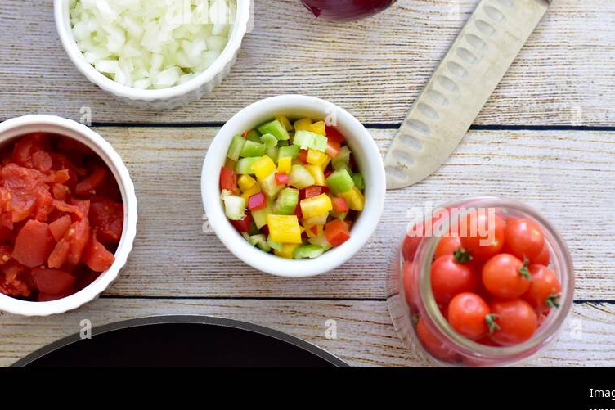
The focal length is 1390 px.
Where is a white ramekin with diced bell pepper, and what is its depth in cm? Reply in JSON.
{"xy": [294, 185], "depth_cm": 67.2}
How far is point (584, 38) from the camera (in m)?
0.728
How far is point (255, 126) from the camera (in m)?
0.692
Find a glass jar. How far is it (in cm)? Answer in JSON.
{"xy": [431, 313], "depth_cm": 65.1}
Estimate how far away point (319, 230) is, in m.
0.674
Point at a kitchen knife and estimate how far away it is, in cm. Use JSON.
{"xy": [505, 25], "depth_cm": 71.7}
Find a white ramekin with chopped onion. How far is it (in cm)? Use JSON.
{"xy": [152, 6], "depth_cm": 68.5}
